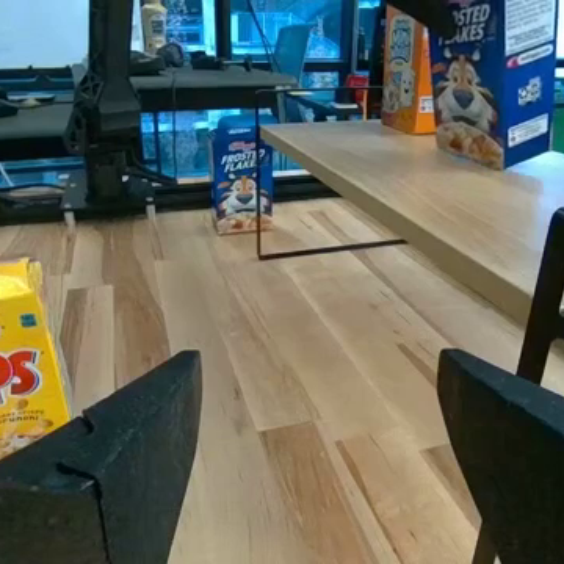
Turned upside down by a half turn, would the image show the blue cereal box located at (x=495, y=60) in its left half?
Yes.
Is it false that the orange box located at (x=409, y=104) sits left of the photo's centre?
Yes.
